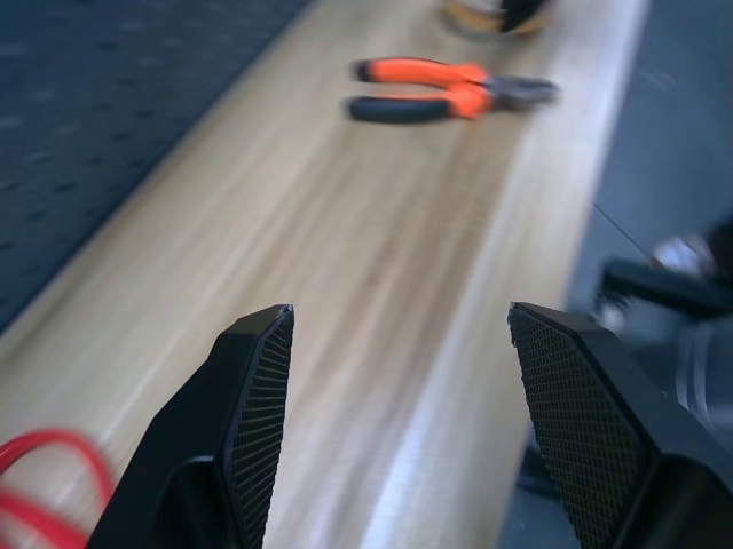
> Give me the range from the camera to the spot at pixel x=206, y=247. In cm, please. Digits only.
29
> I need the actual distance from the spot at pixel x=206, y=247 to the spot at pixel x=293, y=236, not the on-screen one. In cm, please. Digits only.
6
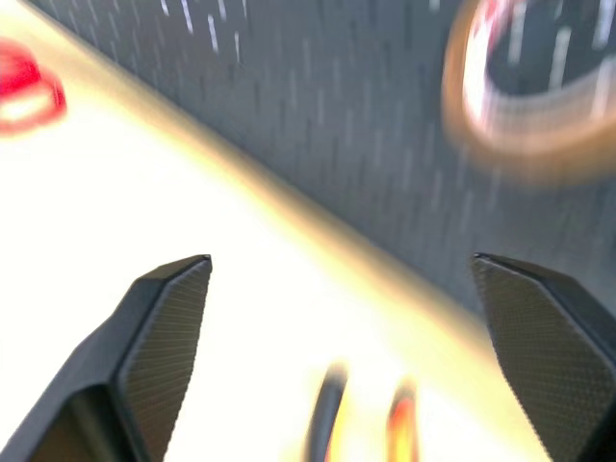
> Give me the range from the camera to the spot at pixel x=404, y=290. In cm, please. Digits only.
32
> I need the actual distance from the spot at pixel x=404, y=290 to the spot at pixel x=152, y=26, not the on-screen one. In cm, please. Digits only.
30
